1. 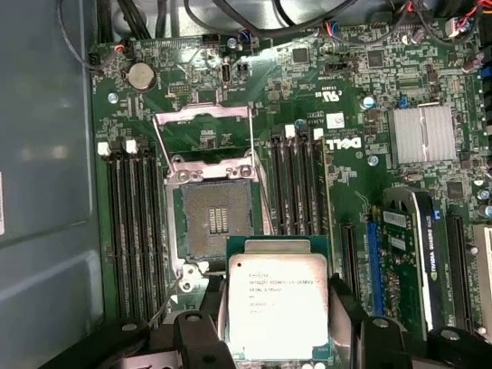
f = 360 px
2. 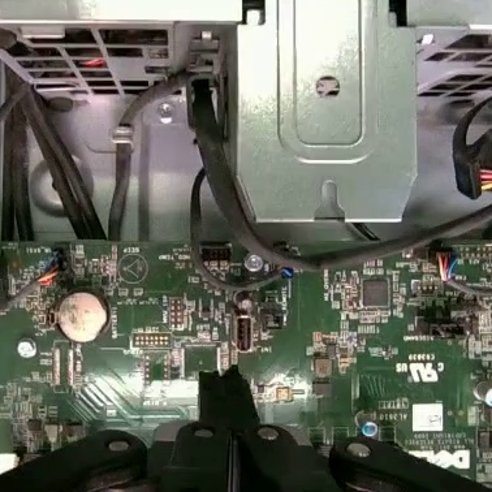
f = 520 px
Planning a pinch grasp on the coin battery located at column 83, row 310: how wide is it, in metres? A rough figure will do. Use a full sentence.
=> The coin battery located at column 83, row 310 has a width of 0.02 m.
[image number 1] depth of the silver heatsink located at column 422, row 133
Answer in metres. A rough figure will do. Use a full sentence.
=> The silver heatsink located at column 422, row 133 is at a depth of 0.27 m.
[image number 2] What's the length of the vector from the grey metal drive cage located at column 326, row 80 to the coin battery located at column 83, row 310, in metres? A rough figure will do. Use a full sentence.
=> The Euclidean distance from the grey metal drive cage located at column 326, row 80 to the coin battery located at column 83, row 310 measures 0.13 m.
